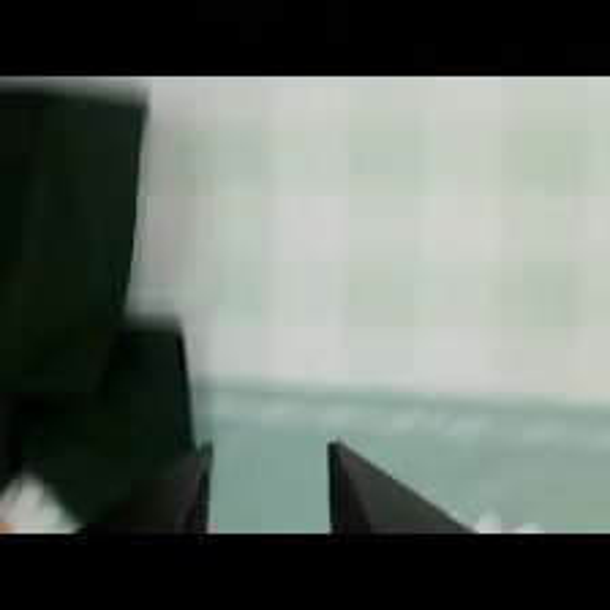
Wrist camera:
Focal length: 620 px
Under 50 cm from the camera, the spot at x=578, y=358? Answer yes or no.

yes

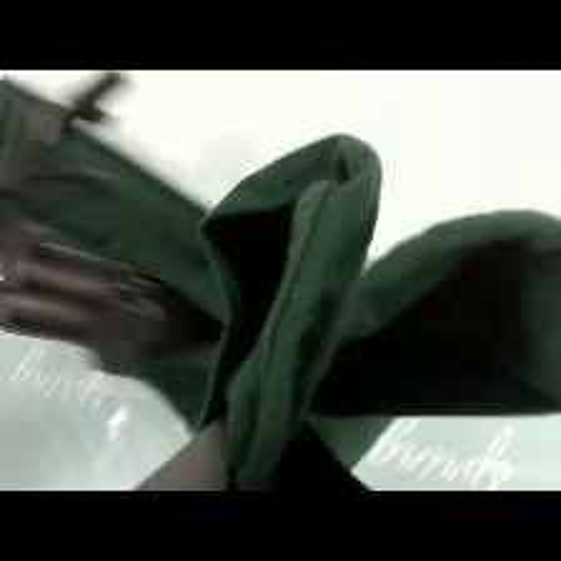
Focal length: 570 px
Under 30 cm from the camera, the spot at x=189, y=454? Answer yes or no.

yes

